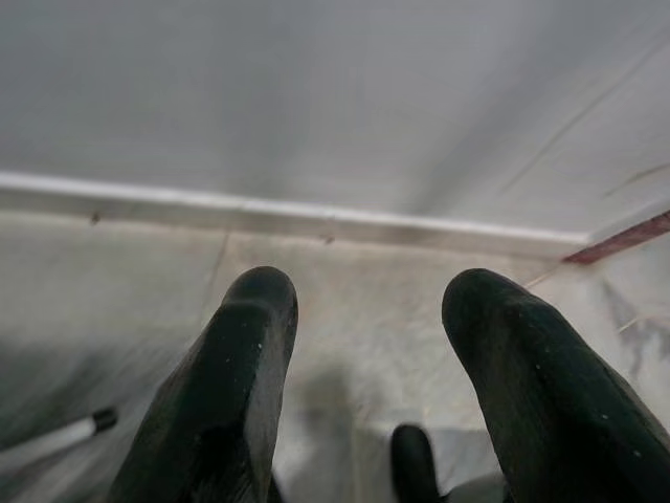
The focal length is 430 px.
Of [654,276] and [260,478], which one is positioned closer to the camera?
[260,478]

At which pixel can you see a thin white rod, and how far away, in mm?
[63, 434], 550 mm

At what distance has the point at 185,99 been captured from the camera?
455mm

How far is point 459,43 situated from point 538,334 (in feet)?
1.255

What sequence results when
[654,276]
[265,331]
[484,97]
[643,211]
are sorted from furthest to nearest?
[654,276], [643,211], [484,97], [265,331]

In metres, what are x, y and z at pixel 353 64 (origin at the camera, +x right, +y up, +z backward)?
(0.015, 0.182, -0.408)

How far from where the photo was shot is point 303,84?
0.434 metres

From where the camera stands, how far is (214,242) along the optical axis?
72.3 cm

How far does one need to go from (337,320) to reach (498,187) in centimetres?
33.3

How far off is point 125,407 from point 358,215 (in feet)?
1.494

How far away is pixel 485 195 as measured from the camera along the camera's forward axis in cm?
65.2

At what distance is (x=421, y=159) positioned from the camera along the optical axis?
1.842ft

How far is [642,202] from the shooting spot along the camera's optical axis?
2.199 ft

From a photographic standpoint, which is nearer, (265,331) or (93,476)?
(265,331)

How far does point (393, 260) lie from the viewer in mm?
785

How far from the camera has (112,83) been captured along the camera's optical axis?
0.433 m

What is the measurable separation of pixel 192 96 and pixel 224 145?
3.48 inches

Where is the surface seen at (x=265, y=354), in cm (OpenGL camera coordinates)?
(-1.2, -1.6, -6.9)
